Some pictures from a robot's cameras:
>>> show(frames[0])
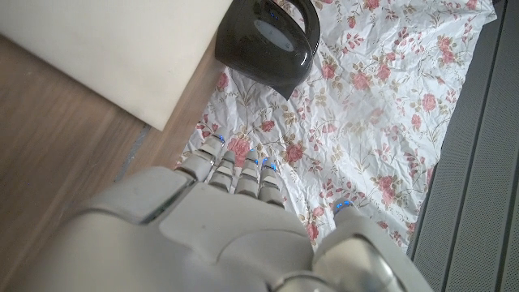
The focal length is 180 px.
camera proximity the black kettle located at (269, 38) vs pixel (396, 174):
the black kettle located at (269, 38)
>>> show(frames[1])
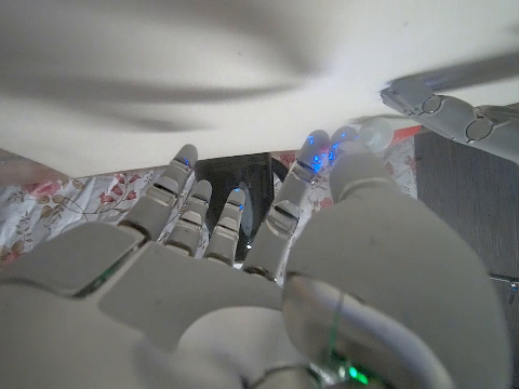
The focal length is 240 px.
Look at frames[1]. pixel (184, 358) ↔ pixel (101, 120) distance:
14.3 cm
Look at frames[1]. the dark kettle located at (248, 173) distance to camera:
44.0 cm
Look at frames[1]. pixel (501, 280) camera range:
173.4 cm
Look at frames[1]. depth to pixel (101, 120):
14.1 cm
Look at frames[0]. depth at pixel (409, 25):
66.2 cm
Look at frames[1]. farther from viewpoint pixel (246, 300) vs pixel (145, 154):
pixel (145, 154)
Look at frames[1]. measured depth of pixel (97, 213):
50.6 cm
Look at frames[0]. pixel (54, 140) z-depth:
13.6 cm
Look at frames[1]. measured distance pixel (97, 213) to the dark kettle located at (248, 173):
35.7 cm
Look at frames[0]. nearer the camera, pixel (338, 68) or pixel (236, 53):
pixel (236, 53)
